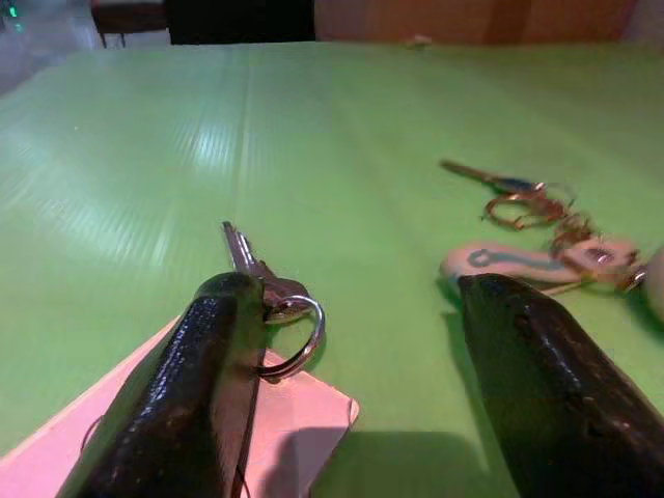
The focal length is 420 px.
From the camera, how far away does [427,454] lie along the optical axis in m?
0.09

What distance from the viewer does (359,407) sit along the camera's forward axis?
9.7 cm

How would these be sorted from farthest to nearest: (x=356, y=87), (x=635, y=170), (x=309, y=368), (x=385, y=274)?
(x=356, y=87) > (x=635, y=170) > (x=385, y=274) > (x=309, y=368)

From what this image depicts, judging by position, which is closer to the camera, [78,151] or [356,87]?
[78,151]

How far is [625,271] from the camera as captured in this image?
5.02 inches

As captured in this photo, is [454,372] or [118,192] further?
[118,192]

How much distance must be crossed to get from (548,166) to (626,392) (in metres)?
0.17

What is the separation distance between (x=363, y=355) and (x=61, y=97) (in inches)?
11.20

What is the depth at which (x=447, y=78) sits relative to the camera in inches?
13.74

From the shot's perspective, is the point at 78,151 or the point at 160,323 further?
the point at 78,151

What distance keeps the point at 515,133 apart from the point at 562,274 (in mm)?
148

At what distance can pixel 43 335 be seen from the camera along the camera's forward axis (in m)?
0.11

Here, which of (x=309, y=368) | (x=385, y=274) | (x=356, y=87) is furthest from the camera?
(x=356, y=87)

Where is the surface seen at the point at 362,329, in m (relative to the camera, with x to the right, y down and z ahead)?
(0.009, 0.023, 0.116)

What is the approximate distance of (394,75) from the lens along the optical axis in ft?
1.14

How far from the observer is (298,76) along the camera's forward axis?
13.39 inches

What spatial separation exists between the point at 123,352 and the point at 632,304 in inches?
5.65

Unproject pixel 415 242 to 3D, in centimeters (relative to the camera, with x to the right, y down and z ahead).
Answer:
(3.1, -0.1, 15.3)

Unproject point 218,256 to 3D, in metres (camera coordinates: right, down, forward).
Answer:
(-0.038, 0.004, 0.142)

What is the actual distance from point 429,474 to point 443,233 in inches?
3.59

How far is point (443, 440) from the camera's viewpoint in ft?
0.30

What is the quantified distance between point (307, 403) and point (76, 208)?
132 millimetres

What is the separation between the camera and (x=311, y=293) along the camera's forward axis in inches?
5.02
